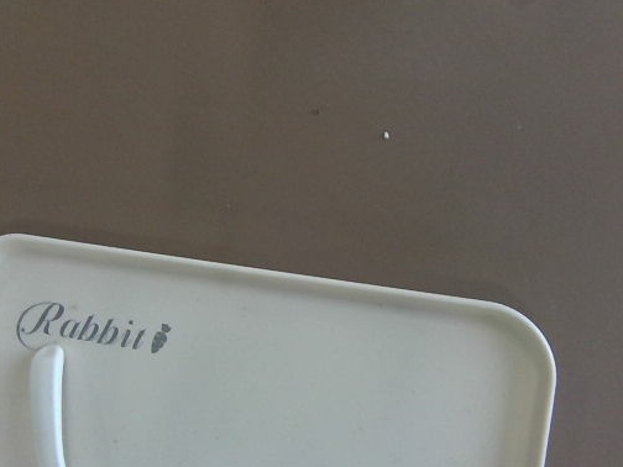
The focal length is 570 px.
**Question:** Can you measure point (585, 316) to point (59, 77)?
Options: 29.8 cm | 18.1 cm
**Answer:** 29.8 cm

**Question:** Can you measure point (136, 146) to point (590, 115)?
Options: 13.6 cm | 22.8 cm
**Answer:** 22.8 cm

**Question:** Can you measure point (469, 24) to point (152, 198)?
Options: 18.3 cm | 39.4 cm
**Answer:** 18.3 cm

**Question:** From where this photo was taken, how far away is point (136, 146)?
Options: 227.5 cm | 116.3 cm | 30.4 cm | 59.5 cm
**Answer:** 30.4 cm

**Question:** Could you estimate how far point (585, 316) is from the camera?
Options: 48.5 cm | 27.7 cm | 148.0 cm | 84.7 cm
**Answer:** 27.7 cm

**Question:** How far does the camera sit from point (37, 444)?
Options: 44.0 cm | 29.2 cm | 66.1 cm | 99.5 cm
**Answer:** 29.2 cm

